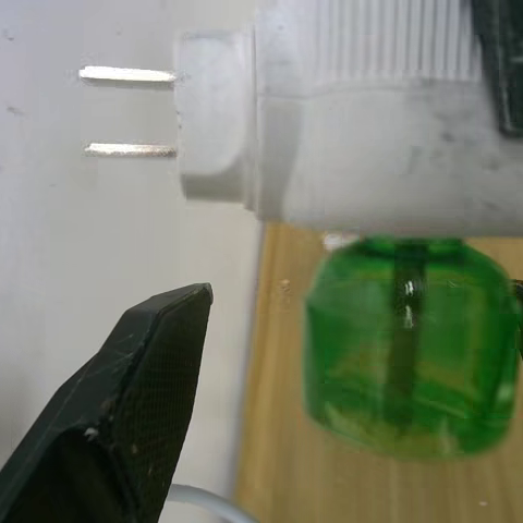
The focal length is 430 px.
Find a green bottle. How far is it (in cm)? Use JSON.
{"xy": [410, 360], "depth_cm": 7.9}
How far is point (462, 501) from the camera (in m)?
0.200
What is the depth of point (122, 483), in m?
0.062
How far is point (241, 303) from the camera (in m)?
0.301
